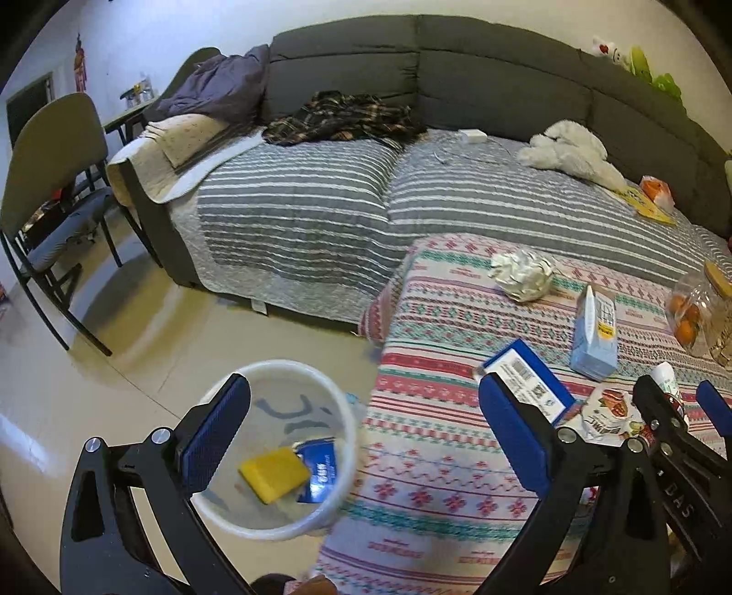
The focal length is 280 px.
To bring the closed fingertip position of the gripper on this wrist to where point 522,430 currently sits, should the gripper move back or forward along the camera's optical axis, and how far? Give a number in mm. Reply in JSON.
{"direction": "back", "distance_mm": 58}

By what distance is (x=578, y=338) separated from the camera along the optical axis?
9.56 inches

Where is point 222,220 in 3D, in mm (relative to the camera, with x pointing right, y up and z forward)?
(-298, 164, 515)

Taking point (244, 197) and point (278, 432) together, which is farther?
point (244, 197)

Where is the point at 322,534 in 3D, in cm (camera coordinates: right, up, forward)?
(-3.4, -18.4, 16.2)

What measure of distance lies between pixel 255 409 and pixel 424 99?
2.862 feet

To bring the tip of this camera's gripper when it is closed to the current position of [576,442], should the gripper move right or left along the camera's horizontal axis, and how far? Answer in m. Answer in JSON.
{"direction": "right", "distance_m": 0.063}

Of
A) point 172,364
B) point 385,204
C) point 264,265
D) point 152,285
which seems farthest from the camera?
point 152,285

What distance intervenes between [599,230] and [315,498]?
58.5 cm

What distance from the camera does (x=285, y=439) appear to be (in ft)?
1.182

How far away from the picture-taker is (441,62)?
0.601m

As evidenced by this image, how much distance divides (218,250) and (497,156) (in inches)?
26.55

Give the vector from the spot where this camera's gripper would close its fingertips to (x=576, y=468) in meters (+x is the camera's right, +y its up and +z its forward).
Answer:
(0.056, -0.010, -0.082)

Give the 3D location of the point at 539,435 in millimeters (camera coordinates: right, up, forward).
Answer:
(52, -41, 66)

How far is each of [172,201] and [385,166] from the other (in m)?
0.499

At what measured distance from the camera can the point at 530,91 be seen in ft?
1.815

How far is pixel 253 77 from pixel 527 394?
3.548 ft

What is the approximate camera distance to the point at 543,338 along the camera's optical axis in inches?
10.51

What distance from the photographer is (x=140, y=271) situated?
0.926 m

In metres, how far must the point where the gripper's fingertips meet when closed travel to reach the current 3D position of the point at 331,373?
0.501

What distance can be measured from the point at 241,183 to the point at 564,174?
2.233 feet

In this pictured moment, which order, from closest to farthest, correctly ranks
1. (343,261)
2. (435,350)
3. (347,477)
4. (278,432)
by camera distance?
1. (347,477)
2. (435,350)
3. (278,432)
4. (343,261)

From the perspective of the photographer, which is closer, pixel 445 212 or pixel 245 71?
pixel 445 212

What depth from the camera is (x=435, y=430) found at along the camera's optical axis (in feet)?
0.702

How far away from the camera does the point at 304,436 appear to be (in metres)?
0.368

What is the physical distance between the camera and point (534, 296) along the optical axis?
0.287 metres

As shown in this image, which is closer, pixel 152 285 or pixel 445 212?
pixel 445 212
